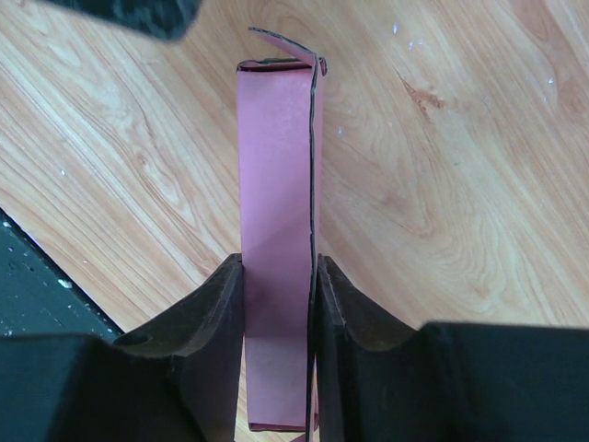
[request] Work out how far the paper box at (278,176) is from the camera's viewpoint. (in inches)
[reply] 4.6 inches
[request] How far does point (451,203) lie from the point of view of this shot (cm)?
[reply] 21.1 centimeters
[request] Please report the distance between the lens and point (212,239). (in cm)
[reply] 20.8 centimeters
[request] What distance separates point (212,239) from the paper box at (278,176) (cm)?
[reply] 10.1 centimeters
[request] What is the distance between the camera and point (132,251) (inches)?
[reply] 8.1 inches
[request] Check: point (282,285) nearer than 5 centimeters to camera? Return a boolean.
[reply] False
